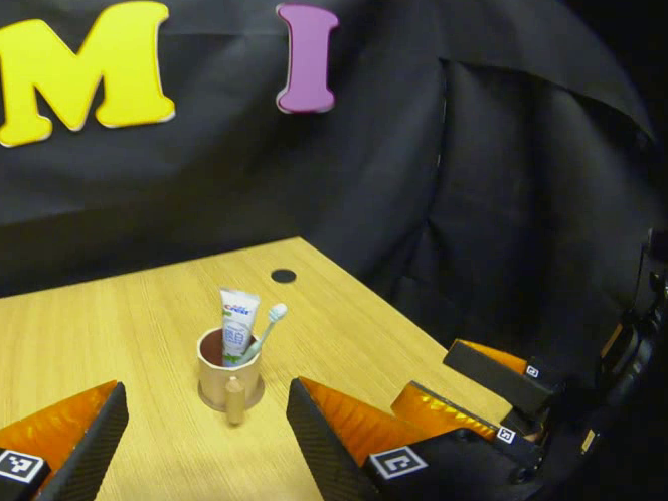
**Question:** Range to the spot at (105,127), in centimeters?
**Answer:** Approximately 37.0 cm.

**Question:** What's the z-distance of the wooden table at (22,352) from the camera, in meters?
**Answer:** 0.287 m or so.

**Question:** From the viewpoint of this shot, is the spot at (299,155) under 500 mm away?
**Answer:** No.

